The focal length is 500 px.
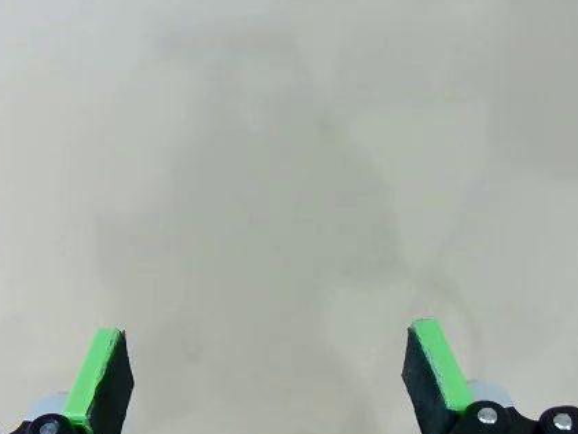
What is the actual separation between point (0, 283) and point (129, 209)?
0.320ft

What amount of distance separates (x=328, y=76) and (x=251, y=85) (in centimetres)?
4.2

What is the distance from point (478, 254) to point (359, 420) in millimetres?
106

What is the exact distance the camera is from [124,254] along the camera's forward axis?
26.0 cm

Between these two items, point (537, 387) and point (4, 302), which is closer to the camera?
point (537, 387)

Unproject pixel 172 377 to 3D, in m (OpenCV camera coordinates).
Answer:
(-0.062, 0.086, 0.253)

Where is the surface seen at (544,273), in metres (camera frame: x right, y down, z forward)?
(0.138, 0.031, 0.244)

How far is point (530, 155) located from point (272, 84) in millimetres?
147

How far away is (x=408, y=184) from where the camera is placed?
0.253 metres

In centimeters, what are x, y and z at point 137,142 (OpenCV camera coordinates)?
(-8.3, -4.1, 26.5)

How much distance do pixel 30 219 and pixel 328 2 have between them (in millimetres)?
214

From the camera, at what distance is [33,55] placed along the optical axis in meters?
0.275

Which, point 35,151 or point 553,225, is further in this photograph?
point 35,151

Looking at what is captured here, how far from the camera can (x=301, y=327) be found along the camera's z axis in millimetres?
251

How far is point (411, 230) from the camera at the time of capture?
9.88 inches

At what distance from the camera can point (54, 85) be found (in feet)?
0.891

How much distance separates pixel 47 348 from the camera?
25.9cm

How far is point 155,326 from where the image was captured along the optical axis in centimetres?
25.6

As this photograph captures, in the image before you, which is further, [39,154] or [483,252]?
[39,154]

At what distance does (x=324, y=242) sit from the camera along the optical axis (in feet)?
0.832

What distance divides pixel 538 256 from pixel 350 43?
0.154 m
